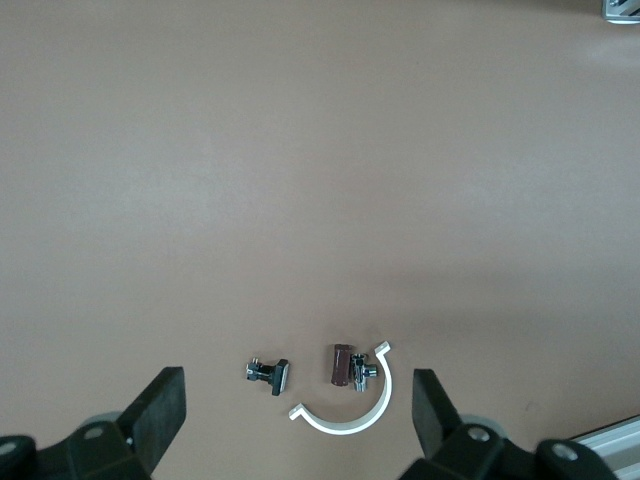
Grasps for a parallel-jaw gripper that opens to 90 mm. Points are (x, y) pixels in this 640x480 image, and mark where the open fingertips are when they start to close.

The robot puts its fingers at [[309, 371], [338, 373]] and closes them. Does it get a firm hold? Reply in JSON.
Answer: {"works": false, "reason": "finger_hits_object"}

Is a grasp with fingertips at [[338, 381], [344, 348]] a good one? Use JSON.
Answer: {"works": false, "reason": "too_narrow"}

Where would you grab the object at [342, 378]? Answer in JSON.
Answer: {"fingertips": [[326, 363], [356, 365]]}

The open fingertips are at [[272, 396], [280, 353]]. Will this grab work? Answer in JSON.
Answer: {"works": true}

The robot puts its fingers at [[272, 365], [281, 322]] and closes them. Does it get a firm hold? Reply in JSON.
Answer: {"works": false, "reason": "finger_hits_object"}

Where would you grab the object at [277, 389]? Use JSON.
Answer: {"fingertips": [[268, 393], [274, 356]]}

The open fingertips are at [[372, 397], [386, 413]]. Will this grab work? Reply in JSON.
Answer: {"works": true}

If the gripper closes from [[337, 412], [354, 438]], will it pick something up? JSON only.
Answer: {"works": true}

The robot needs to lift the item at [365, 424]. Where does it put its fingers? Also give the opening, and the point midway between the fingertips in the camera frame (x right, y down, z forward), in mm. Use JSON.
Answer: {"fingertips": [[368, 401], [382, 419]], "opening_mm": 40, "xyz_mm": [87, 276, 643]}

